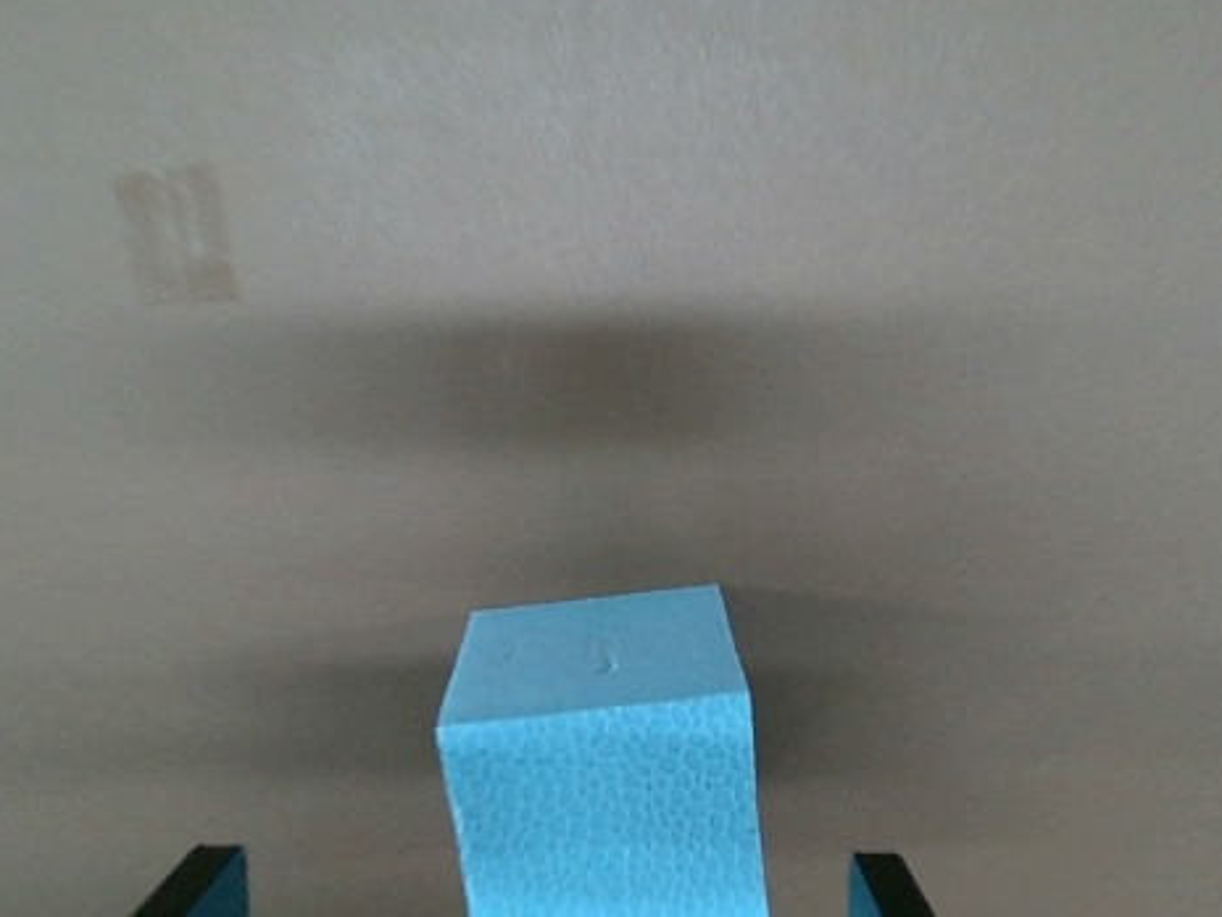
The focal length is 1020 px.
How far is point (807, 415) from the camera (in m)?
0.243
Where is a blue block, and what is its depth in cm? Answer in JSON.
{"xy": [593, 723], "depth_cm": 19.6}
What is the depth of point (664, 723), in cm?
19.6
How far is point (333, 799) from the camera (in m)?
0.265
